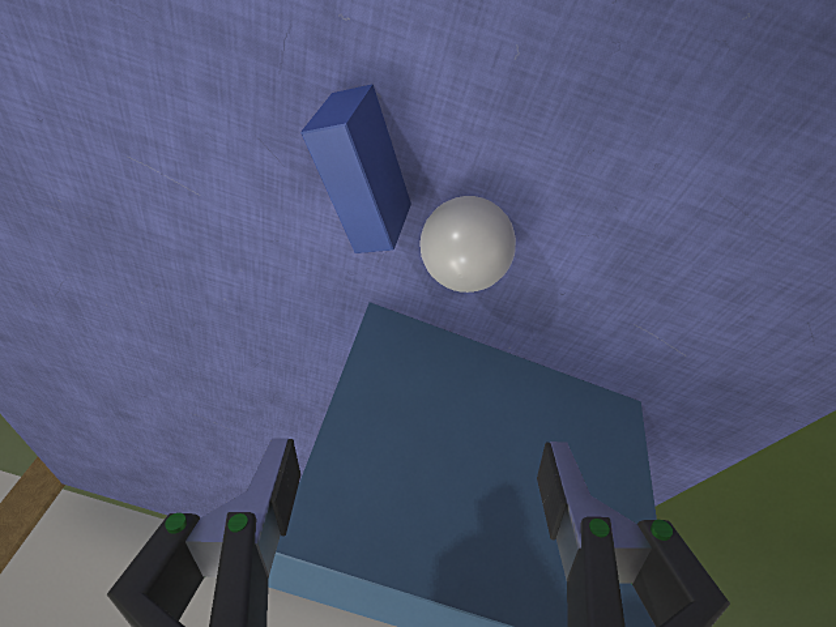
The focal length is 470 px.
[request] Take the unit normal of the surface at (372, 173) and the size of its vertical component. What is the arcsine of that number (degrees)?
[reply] 1
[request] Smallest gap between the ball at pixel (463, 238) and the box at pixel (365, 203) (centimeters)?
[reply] 1
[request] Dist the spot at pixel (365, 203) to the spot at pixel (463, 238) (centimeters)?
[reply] 5
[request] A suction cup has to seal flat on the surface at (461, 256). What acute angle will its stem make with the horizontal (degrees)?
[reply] 65
